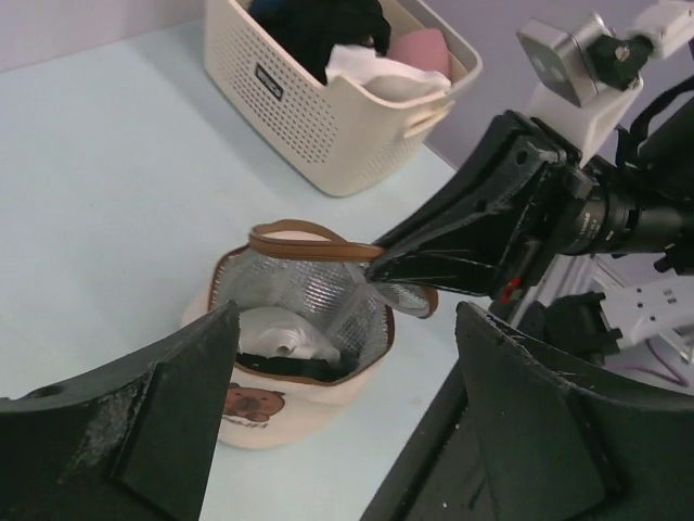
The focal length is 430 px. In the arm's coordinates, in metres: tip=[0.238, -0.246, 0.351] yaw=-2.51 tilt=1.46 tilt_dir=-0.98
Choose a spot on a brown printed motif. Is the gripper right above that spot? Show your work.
Brown printed motif: at (252, 404)
Spot straight below the gripper: (233, 457)
Offset right in the picture ≈ 0.000 m
Offset up in the picture ≈ 0.029 m
Picture right, in the arm's axes = (cos(yaw), sin(yaw)) = (cos(-2.51), sin(-2.51)) = (-0.807, -0.590)
Picture up, in the arm's axes = (-sin(yaw), cos(yaw)) = (0.590, -0.807)
Move = offset right * picture right + offset up * picture up = 0.000 * (-0.807, -0.590) + 0.029 * (0.590, -0.807) = (0.017, -0.023) m
Target = tip + move = (0.238, -0.246) + (0.017, -0.023) = (0.255, -0.269) m
Length of the move = sqrt(0.017^2 + (-0.023)^2) = 0.029 m
Lined up (within 0.02 m)? 0.029 >= 0.02, so no
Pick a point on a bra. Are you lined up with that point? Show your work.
Bra: at (277, 339)
Spot straight below the gripper: (233, 457)
Offset right in the picture ≈ 0.010 m
Offset up in the picture ≈ 0.072 m
Picture right, in the arm's axes = (cos(yaw), sin(yaw)) = (cos(-2.51), sin(-2.51)) = (-0.807, -0.590)
Picture up, in the arm's axes = (-sin(yaw), cos(yaw)) = (0.590, -0.807)
Move = offset right * picture right + offset up * picture up = 0.010 * (-0.807, -0.590) + 0.072 * (0.590, -0.807) = (0.034, -0.064) m
Target = tip + move = (0.238, -0.246) + (0.034, -0.064) = (0.272, -0.310) m
Length of the move = sqrt(0.034^2 + (-0.064)^2) = 0.072 m
Lined up (within 0.02 m)? 0.072 >= 0.02, so no
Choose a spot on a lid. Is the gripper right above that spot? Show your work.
Lid: at (325, 248)
Spot straight below the gripper: (233, 457)
Offset right in the picture ≈ 0.013 m
Offset up in the picture ≈ 0.082 m
Picture right, in the arm's axes = (cos(yaw), sin(yaw)) = (cos(-2.51), sin(-2.51)) = (-0.807, -0.590)
Picture up, in the arm's axes = (-sin(yaw), cos(yaw)) = (0.590, -0.807)
Move = offset right * picture right + offset up * picture up = 0.013 * (-0.807, -0.590) + 0.082 * (0.590, -0.807) = (0.038, -0.074) m
Target = tip + move = (0.238, -0.246) + (0.038, -0.074) = (0.276, -0.320) m
Length of the move = sqrt(0.038^2 + (-0.074)^2) = 0.083 m
Lined up (within 0.02 m)? 0.083 >= 0.02, so no
